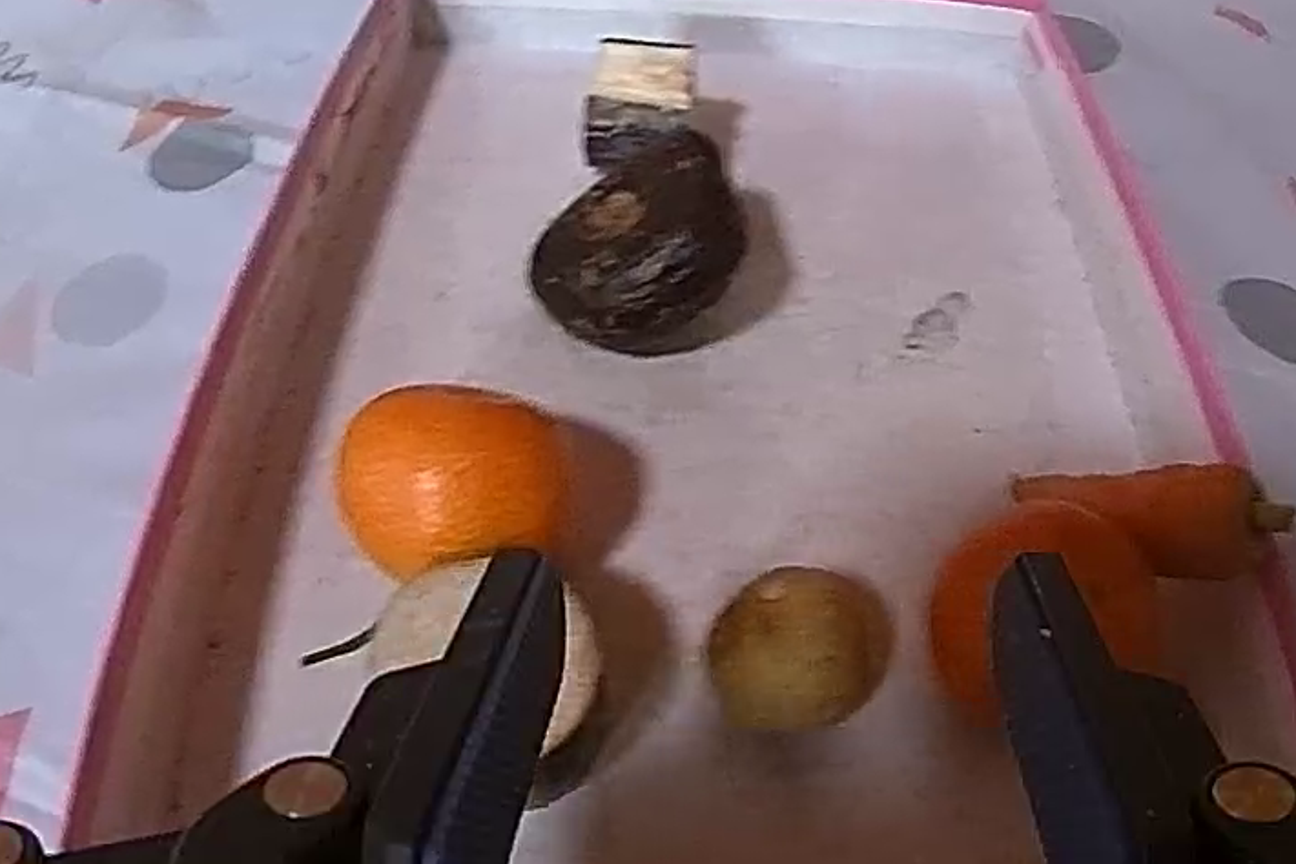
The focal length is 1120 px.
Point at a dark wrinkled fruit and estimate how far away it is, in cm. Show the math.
Position in the image: (635, 254)
Edge pixels: (571, 330), (727, 175)
Size in pixels = √((727 - 571)² + (330 - 175)²) = 220 px
Real size ≈ 4.5 cm
Depth = focal length · real size / size in pixels = 1120 · 4.5 / 220 = 22.9 cm
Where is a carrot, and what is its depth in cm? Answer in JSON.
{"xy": [1147, 516], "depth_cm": 17.8}
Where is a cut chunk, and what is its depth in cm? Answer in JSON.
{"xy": [640, 82], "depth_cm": 25.9}
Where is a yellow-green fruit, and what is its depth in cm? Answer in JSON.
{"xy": [795, 649], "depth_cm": 16.4}
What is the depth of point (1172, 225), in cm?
29.0
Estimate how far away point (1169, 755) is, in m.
0.081
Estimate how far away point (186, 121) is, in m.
0.281
